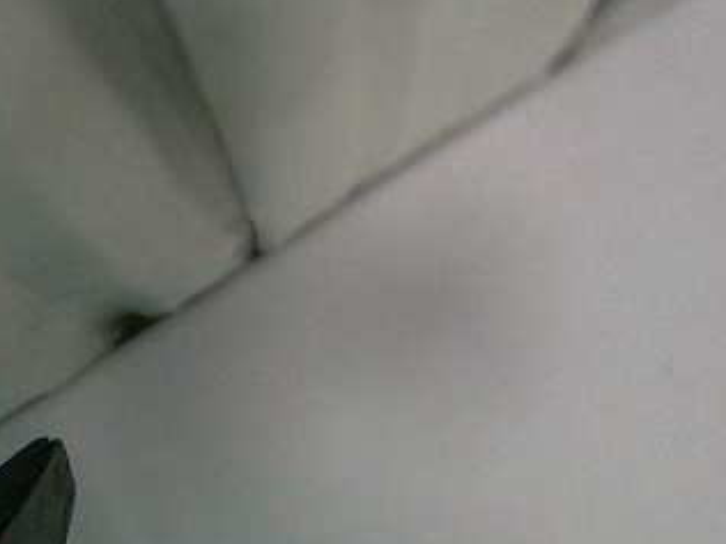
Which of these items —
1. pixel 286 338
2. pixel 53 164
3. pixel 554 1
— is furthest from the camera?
pixel 286 338

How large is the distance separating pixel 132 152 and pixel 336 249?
134 millimetres

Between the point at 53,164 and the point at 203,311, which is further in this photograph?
the point at 203,311

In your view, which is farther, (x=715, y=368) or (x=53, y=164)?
(x=715, y=368)

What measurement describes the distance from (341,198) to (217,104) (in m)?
0.117

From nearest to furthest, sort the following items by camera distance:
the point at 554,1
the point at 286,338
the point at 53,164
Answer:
the point at 53,164 < the point at 554,1 < the point at 286,338

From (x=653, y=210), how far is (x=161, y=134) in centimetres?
19.2

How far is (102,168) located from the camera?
0.663 feet

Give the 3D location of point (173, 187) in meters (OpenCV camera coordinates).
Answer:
(-0.048, -0.022, 0.232)

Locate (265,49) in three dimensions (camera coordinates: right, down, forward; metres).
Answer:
(-0.021, -0.047, 0.192)

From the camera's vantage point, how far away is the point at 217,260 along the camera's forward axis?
1.001 feet

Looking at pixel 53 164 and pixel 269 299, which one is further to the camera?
pixel 269 299

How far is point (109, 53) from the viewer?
0.569 feet

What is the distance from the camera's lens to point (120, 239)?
0.240 m

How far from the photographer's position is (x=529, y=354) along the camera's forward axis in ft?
1.027

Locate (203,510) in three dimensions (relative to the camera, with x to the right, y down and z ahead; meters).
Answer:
(-0.052, 0.078, 0.302)

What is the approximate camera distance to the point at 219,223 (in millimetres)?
276

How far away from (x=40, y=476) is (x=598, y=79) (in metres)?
0.299

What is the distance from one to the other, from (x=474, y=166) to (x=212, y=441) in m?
0.136

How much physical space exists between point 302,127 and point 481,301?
111 mm

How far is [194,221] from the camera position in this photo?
0.856 feet

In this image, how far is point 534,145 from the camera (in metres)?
0.340

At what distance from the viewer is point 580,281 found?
0.321 meters
